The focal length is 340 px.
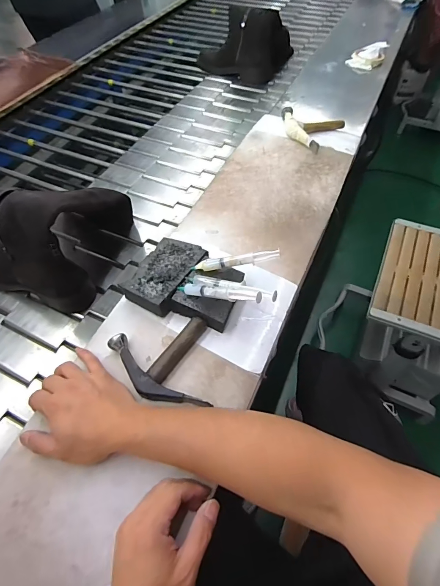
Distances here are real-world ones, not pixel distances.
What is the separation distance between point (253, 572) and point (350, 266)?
130.2 centimetres

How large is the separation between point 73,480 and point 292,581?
316mm

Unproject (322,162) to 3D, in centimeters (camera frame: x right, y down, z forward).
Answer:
(22.5, -28.7, 74.3)

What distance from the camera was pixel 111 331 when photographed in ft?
1.703

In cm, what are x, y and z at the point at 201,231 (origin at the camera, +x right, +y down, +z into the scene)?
(-3.5, -11.6, 63.0)

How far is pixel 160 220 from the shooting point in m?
0.726

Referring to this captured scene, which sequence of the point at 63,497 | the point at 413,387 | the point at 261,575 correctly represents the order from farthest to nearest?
the point at 413,387, the point at 261,575, the point at 63,497

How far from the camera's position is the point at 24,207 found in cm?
48.1

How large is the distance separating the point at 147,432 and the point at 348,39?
1.517 metres

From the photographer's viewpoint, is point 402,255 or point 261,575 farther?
point 402,255

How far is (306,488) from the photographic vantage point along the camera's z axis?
29.7cm

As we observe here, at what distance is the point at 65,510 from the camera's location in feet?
1.256

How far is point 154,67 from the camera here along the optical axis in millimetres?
1266

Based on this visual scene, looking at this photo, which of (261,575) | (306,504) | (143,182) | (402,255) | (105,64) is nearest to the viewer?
(306,504)

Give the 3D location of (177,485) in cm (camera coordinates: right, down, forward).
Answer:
(-4.3, 19.7, 34.5)

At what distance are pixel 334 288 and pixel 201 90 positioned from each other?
0.902 metres

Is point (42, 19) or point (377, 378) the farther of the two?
point (42, 19)

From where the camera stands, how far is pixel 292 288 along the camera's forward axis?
0.558 meters

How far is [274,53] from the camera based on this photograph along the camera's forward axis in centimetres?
104.6

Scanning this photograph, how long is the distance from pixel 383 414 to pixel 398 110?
2.325 m

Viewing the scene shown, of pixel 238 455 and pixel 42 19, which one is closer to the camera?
pixel 238 455

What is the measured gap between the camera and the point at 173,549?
0.311 meters

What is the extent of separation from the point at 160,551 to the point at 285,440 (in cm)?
14.9
